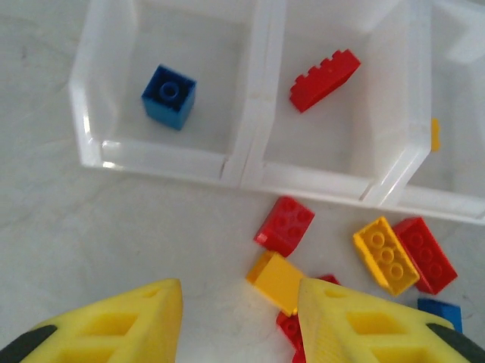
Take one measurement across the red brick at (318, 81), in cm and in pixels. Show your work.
Actual size ≈ 7.0 cm
Edge pixels: (291, 101), (354, 56)
Size in pixels = sqrt((354 - 291)^2 + (101 - 56)^2) = 77 px
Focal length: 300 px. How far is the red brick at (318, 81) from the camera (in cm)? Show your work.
Distance = focal length * actual size / size in pixels = 300 * 7.0 / 77 = 27.3 cm
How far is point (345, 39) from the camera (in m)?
0.301
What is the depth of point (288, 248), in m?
0.253
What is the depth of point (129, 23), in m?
0.250
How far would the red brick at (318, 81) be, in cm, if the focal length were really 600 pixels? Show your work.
Distance = focal length * actual size / size in pixels = 600 * 7.0 / 77 = 54.5 cm
